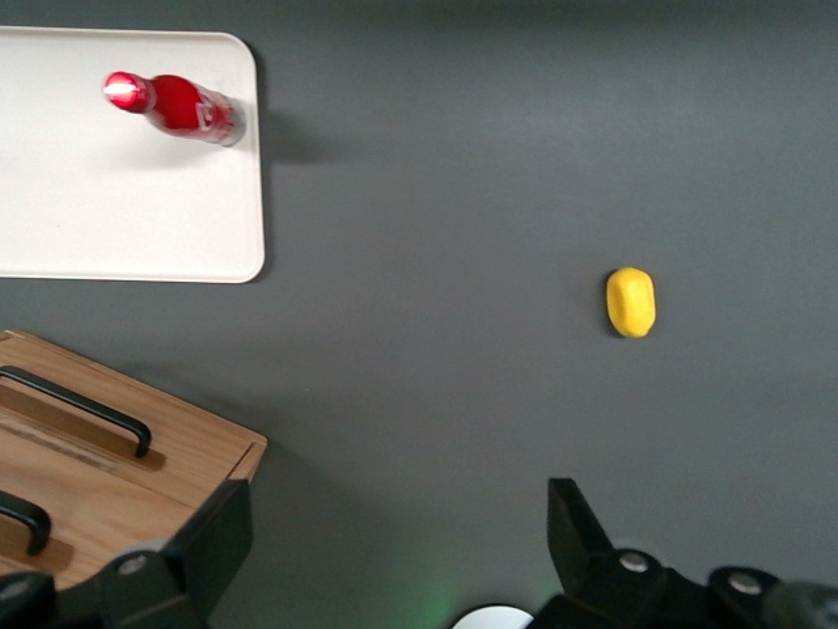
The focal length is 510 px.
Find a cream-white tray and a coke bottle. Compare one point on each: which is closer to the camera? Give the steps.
Cream-white tray: pixel (118, 197), depth ~ 57.2 cm
Coke bottle: pixel (177, 105), depth ~ 42.4 cm
Compare the depths: 42.4 < 57.2
Answer: coke bottle
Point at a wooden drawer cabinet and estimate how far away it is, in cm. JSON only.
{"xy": [79, 459], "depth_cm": 46.6}
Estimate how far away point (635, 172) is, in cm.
56.6
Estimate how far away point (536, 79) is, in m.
0.542
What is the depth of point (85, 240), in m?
0.584
